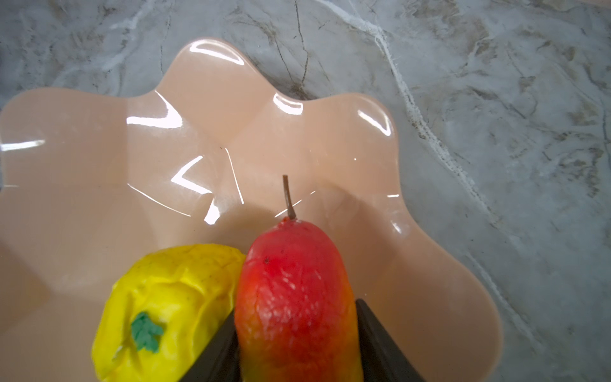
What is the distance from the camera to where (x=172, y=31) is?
20.7 centimetres

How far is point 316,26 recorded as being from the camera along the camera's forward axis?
20.9 centimetres

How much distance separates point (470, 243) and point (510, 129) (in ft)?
0.335

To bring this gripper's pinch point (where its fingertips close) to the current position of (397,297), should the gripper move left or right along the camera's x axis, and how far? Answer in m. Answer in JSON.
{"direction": "right", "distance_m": 0.048}

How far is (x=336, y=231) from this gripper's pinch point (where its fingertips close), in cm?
5.1

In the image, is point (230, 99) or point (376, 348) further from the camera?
point (230, 99)

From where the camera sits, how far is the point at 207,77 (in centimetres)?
12.3

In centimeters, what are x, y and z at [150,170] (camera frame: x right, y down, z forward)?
(-9.8, -1.0, 13.9)

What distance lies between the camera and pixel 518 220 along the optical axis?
0.160 metres

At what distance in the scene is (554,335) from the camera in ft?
0.459

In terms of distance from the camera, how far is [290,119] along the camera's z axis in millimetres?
127

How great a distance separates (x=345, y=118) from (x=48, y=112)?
15.4cm

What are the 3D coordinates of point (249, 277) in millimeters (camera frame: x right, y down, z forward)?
(-17, 28, 73)

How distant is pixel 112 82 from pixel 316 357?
0.254 metres

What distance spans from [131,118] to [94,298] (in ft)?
0.341

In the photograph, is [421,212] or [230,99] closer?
[230,99]

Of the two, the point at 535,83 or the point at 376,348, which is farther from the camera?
the point at 535,83

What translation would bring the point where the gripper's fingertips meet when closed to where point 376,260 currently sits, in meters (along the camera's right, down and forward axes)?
(0.041, -0.014, 0.020)

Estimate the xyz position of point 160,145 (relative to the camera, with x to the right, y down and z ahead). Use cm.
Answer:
(-8.9, -2.5, 13.7)

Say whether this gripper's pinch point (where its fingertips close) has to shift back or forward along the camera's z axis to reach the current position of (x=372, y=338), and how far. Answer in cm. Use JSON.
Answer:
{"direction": "back", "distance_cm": 2.3}

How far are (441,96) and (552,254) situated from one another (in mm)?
137

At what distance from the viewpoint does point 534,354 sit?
0.450 ft

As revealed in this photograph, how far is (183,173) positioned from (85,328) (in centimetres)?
9.9

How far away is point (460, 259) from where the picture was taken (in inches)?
6.00

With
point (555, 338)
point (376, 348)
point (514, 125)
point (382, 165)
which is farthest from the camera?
point (514, 125)

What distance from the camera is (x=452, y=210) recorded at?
16.2 cm

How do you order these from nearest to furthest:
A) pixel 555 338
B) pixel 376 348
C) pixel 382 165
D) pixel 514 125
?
pixel 376 348 → pixel 382 165 → pixel 555 338 → pixel 514 125
